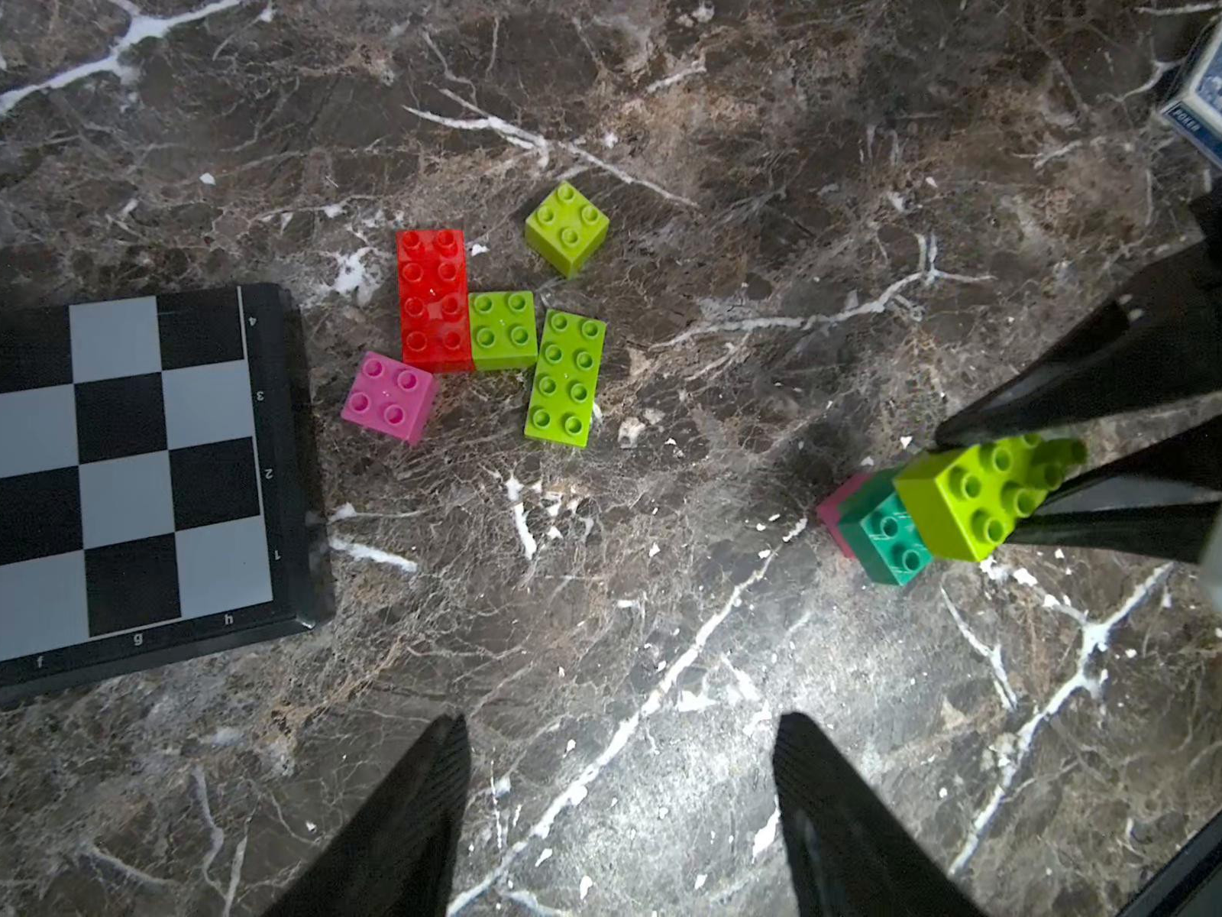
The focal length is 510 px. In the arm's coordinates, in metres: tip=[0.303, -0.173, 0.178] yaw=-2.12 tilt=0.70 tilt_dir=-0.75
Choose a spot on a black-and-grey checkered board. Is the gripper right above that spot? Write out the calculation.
Black-and-grey checkered board: pixel (92, 476)
Spot straight below the gripper: (559, 631)
Error right in the image ~ -0.188 m
Error up in the image ~ 0.062 m
Image right, in the arm's axes = (cos(yaw), sin(yaw)) = (cos(-2.12), sin(-2.12)) = (-0.522, -0.853)
Image up, in the arm's axes = (-sin(yaw), cos(yaw)) = (0.853, -0.522)
Move = error right * image right + error up * image up = -0.188 * (-0.522, -0.853) + 0.062 * (0.853, -0.522) = (0.151, 0.128) m
Target = tip + move = (0.303, -0.173) + (0.151, 0.128) = (0.454, -0.045) m
Distance to move = sqrt(0.151**2 + 0.128**2) = 0.198 m
Lined up (within 0.02 m)? 0.198 >= 0.02, so no
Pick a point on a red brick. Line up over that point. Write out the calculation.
Red brick: pixel (433, 299)
Spot straight below the gripper: (559, 631)
Error right in the image ~ -0.064 m
Error up in the image ~ 0.147 m
Image right, in the arm's axes = (cos(yaw), sin(yaw)) = (cos(-2.12), sin(-2.12)) = (-0.522, -0.853)
Image up, in the arm's axes = (-sin(yaw), cos(yaw)) = (0.853, -0.522)
Move = error right * image right + error up * image up = -0.064 * (-0.522, -0.853) + 0.147 * (0.853, -0.522) = (0.159, -0.022) m
Target = tip + move = (0.303, -0.173) + (0.159, -0.022) = (0.462, -0.195) m
Distance to move = sqrt(0.159**2 + (-0.022)**2) = 0.161 m
Already lined up (within 0.02 m)? 0.161 >= 0.02, so no
